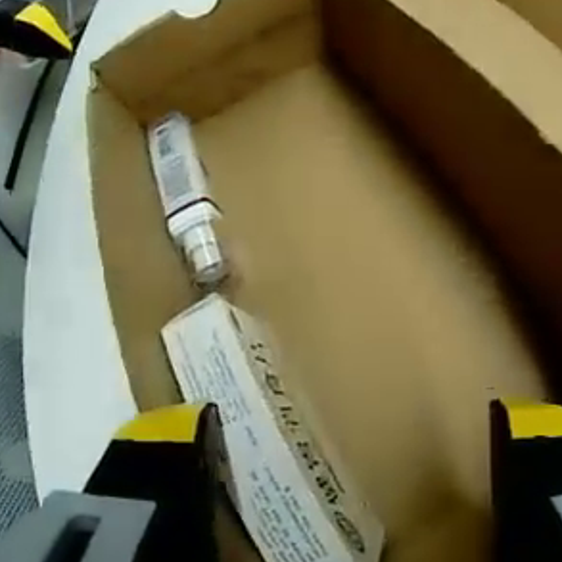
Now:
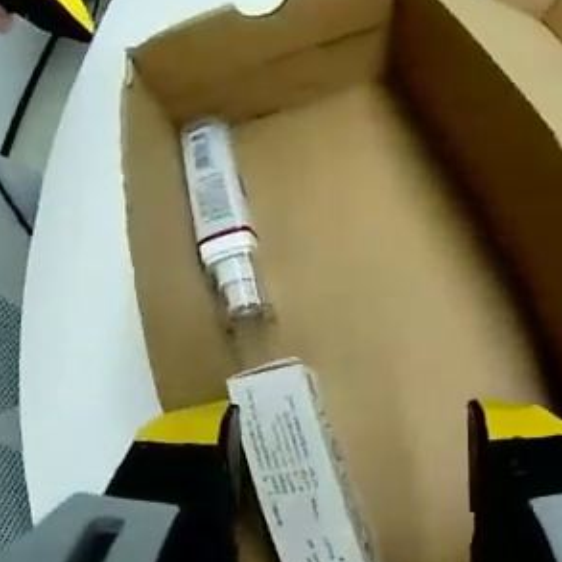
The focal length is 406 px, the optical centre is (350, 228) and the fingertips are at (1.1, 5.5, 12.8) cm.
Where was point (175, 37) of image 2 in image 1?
[129, 46]
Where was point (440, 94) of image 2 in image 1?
[370, 58]
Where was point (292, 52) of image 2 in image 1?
[234, 46]
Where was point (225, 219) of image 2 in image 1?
[187, 194]
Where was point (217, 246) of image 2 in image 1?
[182, 218]
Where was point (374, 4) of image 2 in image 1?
out of view
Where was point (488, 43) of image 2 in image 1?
[409, 6]
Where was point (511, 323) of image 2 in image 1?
[473, 258]
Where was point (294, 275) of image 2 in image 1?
[260, 241]
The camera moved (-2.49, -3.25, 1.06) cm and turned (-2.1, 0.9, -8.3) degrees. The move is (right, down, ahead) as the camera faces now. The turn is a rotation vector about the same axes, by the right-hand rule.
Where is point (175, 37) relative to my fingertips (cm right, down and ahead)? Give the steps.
Match in image 1: (129, 46)
Lens distortion: too large to triangulate
Depth by eye: about 17.1 cm
Right of the camera: about -8.7 cm
Down from the camera: about -9.5 cm
Offset = (right, down, depth) - fingertips = (-8.7, -9.5, 17.1) - (1.1, 5.5, 12.8) = (-9.8, -15.0, 4.3) cm
Between the fingers? no
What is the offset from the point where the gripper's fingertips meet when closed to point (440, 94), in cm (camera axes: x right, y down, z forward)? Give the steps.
Match in image 1: (370, 58)
Lens distortion: small
With the camera's turn undone = (370, 58) rotated by (2.1, -0.9, 8.3) degrees = (390, 45)
Shift in x = 390 - 440 = -50 px
Pixels from centre = 390 - 350 = 40 px
Depth = (focal length * move right - pixels from centre * move ahead) / shift = (406 * (-2.49) - 40 * 1.06) / (-50) = (-1010.94 - 42.4) / (-50) = -1053.34 / (-50) = 21.1 cm
Right of the camera: about 4.9 cm
Down from the camera: about -7.3 cm
Offset = (right, down, depth) - fingertips = (4.9, -7.3, 21.1) - (1.1, 5.5, 12.8) = (3.8, -12.8, 8.3) cm
Between the fingers? no
